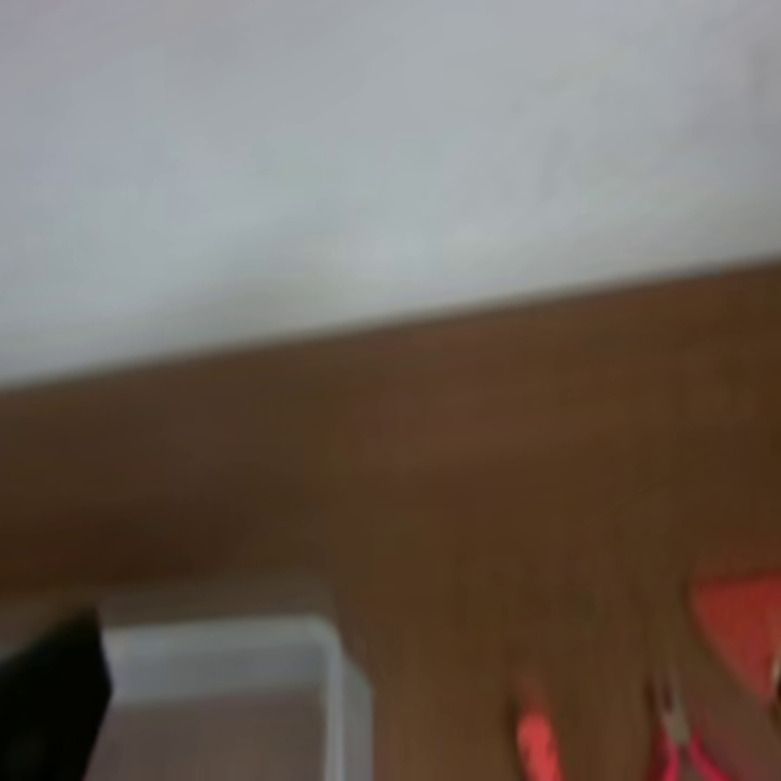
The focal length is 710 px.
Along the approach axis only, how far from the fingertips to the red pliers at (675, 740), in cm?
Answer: Looks like 20.5 cm.
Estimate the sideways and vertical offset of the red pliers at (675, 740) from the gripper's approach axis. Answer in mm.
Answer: The gripper should go 133 mm to the right and 273 mm down.
